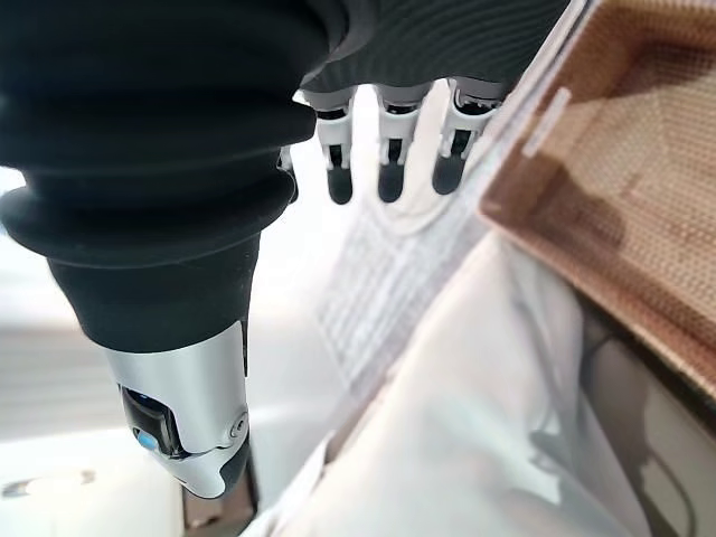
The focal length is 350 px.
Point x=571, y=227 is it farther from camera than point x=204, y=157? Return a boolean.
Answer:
True
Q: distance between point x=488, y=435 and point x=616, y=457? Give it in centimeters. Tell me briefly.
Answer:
~12.7 cm
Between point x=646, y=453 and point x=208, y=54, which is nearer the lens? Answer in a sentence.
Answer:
Point x=208, y=54 is closer to the camera.
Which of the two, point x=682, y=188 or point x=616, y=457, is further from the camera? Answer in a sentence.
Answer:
My answer is point x=682, y=188.
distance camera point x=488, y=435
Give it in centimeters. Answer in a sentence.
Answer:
I'd estimate 33.5 cm.
